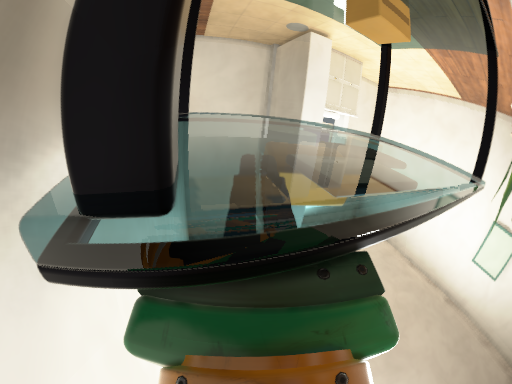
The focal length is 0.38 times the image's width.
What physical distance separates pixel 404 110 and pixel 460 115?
1.02 meters

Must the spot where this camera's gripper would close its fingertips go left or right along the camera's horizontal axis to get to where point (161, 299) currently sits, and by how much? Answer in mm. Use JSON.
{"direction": "left", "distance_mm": 29}

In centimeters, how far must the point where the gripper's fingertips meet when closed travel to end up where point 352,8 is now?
42.1

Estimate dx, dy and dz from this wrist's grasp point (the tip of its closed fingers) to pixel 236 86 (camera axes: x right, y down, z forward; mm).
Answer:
(-222, -1171, 1816)

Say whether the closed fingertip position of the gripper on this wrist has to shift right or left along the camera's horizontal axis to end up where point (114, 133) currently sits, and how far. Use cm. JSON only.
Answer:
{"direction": "left", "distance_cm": 3.3}

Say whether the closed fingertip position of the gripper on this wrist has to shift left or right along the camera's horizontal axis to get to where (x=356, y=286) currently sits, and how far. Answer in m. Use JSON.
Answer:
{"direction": "right", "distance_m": 0.031}

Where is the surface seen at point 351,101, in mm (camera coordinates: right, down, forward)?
(1126, -1067, 1940)

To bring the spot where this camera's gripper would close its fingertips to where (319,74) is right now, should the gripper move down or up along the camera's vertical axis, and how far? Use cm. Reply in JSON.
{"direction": "up", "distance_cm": 99.2}

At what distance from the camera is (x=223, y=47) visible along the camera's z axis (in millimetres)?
1727

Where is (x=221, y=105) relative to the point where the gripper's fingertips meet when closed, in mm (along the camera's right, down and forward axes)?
(-391, -951, 1865)

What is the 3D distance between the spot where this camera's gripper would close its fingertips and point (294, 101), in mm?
1696

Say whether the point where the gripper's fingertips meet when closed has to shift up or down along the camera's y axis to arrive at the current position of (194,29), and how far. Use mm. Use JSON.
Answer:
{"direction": "up", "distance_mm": 323}

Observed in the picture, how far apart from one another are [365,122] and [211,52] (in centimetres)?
256.5

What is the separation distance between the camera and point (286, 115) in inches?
70.34

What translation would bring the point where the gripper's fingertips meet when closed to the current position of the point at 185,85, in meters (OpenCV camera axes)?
(-0.152, -0.202, 0.188)

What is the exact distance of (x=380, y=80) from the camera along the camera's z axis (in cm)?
51.4

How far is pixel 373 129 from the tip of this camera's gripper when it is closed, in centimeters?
63.1

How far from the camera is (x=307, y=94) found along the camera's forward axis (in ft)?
4.82

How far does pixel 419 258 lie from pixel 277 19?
142.38 inches

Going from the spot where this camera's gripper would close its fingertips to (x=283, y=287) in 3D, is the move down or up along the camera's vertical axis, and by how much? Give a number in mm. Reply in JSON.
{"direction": "down", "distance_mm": 53}
